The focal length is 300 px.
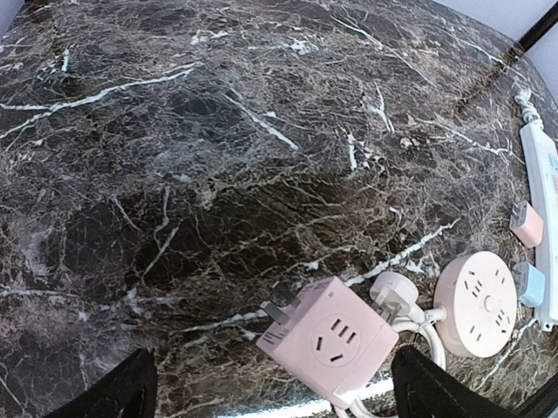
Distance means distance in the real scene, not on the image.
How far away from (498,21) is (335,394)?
35.32 inches

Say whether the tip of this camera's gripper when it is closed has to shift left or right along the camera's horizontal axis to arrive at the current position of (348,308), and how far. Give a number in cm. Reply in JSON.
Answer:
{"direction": "right", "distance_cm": 4.1}

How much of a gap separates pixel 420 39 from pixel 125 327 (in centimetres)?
52.0

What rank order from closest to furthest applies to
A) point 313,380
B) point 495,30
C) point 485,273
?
point 313,380
point 485,273
point 495,30

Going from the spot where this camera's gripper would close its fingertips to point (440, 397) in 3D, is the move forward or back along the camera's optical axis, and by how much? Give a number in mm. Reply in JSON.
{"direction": "back", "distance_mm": 32}

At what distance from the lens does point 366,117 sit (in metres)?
0.288

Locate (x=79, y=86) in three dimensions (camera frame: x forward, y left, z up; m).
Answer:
(0.239, 0.192, 0.124)

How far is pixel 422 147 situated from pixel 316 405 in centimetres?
27.0

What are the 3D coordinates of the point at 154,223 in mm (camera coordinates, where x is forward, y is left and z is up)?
(214, 88, -10)

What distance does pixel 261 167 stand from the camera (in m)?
0.246

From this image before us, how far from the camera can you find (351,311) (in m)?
0.161

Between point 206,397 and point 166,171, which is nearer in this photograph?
point 206,397

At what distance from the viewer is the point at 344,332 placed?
0.156m

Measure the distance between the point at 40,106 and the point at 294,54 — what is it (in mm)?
275

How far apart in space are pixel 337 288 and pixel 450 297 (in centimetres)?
12.7

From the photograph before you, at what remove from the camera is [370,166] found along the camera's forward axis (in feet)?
0.879

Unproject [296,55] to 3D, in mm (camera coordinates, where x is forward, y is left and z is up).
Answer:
(300, -28, 171)

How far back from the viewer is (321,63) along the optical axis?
0.303 metres

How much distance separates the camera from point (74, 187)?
0.209 metres

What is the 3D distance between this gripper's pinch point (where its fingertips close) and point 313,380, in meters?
0.068

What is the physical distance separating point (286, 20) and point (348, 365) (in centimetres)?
36.5

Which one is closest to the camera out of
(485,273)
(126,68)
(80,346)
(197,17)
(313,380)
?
(313,380)

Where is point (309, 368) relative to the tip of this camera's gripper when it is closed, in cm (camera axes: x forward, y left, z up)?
(5.3, -1.8, -3.2)

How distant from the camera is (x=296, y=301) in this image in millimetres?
179

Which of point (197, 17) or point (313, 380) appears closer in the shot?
point (313, 380)

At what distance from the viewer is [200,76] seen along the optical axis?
266 millimetres

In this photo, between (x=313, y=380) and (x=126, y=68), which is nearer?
(x=313, y=380)
